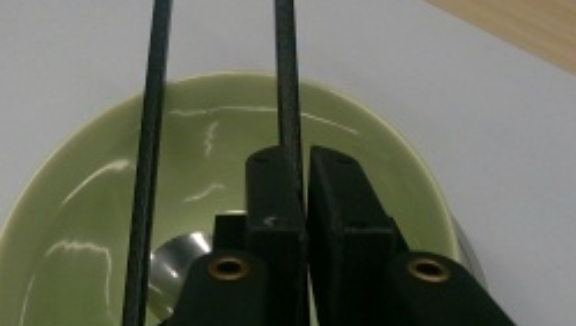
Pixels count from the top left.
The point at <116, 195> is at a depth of seventeen centimetres.
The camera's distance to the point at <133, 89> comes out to twenty-six centimetres.
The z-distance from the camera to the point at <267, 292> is seven centimetres.
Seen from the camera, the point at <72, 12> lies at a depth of twenty-nine centimetres.
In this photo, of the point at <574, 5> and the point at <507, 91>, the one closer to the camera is the point at <507, 91>.
